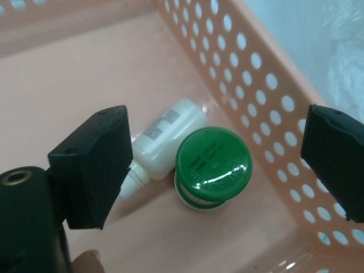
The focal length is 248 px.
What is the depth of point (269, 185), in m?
0.181
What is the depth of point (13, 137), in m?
0.175
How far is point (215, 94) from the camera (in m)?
0.198
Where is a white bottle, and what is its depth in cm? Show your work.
Location: (164, 138)
Edges: (139, 134), (173, 168)
Apparent size = sqrt((173 - 139)**2 + (168 - 134)**2) = 48 px
Physical size ~ 3.1 cm
Distance from the camera = focal length * physical size / apparent size = 248 * 3.1 / 48 = 16.0 cm
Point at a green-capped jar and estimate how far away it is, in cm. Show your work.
Location: (212, 168)
Edges: (175, 166), (251, 171)
Apparent size = sqrt((251 - 175)**2 + (171 - 166)**2) = 76 px
Physical size ~ 3.9 cm
Distance from the camera = focal length * physical size / apparent size = 248 * 3.9 / 76 = 12.7 cm
